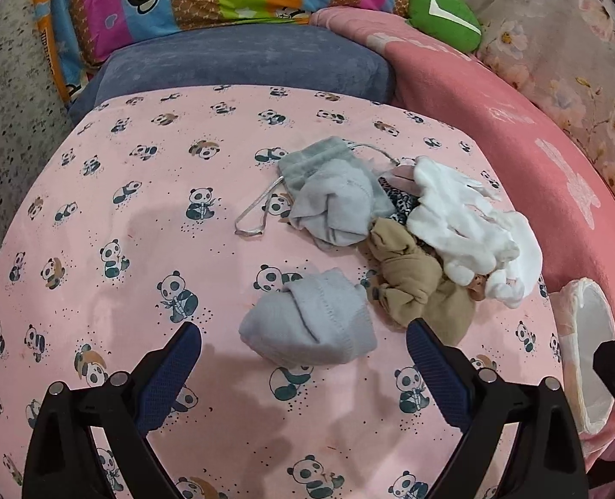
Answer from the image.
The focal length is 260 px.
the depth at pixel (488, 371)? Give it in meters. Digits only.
0.066
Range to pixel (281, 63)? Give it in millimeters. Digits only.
442
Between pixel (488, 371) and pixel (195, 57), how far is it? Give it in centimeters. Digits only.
59.1
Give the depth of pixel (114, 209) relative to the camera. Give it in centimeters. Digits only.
19.2
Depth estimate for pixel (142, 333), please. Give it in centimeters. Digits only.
14.8
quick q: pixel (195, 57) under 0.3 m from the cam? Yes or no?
No.
